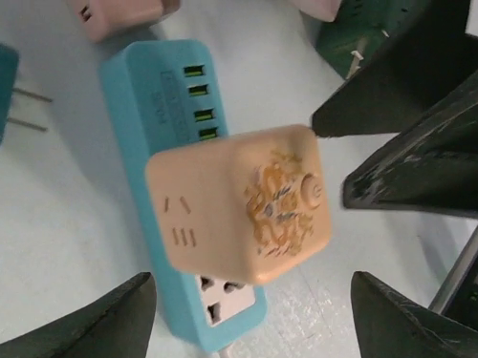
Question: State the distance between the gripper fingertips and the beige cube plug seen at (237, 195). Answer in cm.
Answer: 3.1

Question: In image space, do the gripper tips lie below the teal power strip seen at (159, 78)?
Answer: yes

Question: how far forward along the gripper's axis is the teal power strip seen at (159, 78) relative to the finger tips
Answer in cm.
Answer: 9.5

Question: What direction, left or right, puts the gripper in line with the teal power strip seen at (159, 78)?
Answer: left

